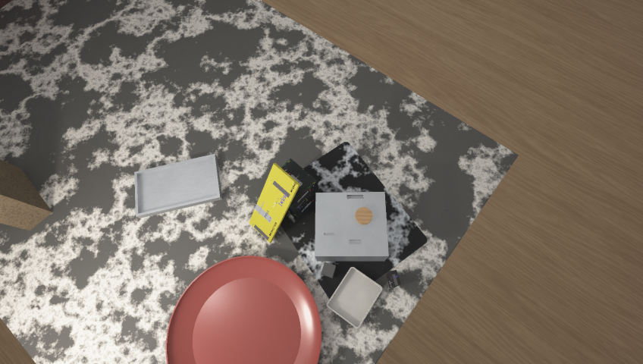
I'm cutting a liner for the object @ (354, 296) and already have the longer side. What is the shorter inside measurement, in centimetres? 7 centimetres
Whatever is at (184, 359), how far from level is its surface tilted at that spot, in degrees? 25°
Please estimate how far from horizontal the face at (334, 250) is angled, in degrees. 0°
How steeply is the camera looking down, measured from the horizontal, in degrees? 69°
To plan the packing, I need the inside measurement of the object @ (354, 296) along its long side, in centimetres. 8 centimetres
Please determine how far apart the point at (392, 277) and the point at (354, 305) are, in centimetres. 10 centimetres
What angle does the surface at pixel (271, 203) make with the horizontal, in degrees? 50°
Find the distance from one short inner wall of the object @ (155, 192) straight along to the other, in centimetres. 17 centimetres
